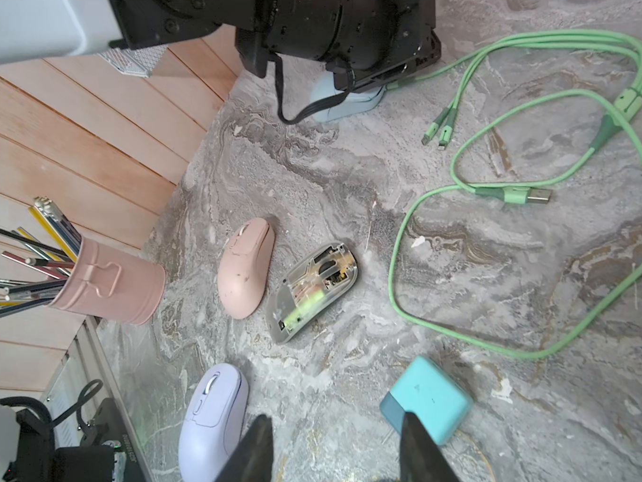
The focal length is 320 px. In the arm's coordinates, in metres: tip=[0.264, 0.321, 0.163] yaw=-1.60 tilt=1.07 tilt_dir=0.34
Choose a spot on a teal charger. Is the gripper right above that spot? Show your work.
Teal charger: pixel (423, 393)
Going straight down, the gripper lands at: (467, 432)
Offset right in the image ~ -0.017 m
Offset up in the image ~ 0.021 m
Image right, in the arm's axes = (cos(yaw), sin(yaw)) = (cos(-1.60), sin(-1.60)) = (-0.029, -1.000)
Image up, in the arm's axes = (-sin(yaw), cos(yaw)) = (1.000, -0.029)
Move = offset right * image right + offset up * image up = -0.017 * (-0.029, -1.000) + 0.021 * (1.000, -0.029) = (0.021, 0.016) m
Target = tip + move = (0.264, 0.321) + (0.021, 0.016) = (0.285, 0.337) m
Distance to move = sqrt(0.021**2 + 0.016**2) = 0.026 m
Lined up (within 0.02 m)? 0.026 >= 0.02, so no
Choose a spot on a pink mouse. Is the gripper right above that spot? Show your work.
Pink mouse: pixel (247, 255)
Going straight down, the gripper lands at: (467, 432)
Offset right in the image ~ -0.192 m
Offset up in the image ~ 0.155 m
Image right, in the arm's axes = (cos(yaw), sin(yaw)) = (cos(-1.60), sin(-1.60)) = (-0.029, -1.000)
Image up, in the arm's axes = (-sin(yaw), cos(yaw)) = (1.000, -0.029)
Move = offset right * image right + offset up * image up = -0.192 * (-0.029, -1.000) + 0.155 * (1.000, -0.029) = (0.161, 0.188) m
Target = tip + move = (0.264, 0.321) + (0.161, 0.188) = (0.425, 0.509) m
Distance to move = sqrt(0.161**2 + 0.188**2) = 0.248 m
Lined up (within 0.02 m)? 0.248 >= 0.02, so no
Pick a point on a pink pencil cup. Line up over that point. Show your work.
Pink pencil cup: pixel (115, 284)
Going straight down, the gripper lands at: (467, 432)
Offset right in the image ~ -0.408 m
Offset up in the image ~ 0.159 m
Image right, in the arm's axes = (cos(yaw), sin(yaw)) = (cos(-1.60), sin(-1.60)) = (-0.029, -1.000)
Image up, in the arm's axes = (-sin(yaw), cos(yaw)) = (1.000, -0.029)
Move = offset right * image right + offset up * image up = -0.408 * (-0.029, -1.000) + 0.159 * (1.000, -0.029) = (0.171, 0.403) m
Target = tip + move = (0.264, 0.321) + (0.171, 0.403) = (0.435, 0.724) m
Distance to move = sqrt(0.171**2 + 0.403**2) = 0.438 m
Lined up to begin with (within 0.02 m)? 0.438 >= 0.02, so no
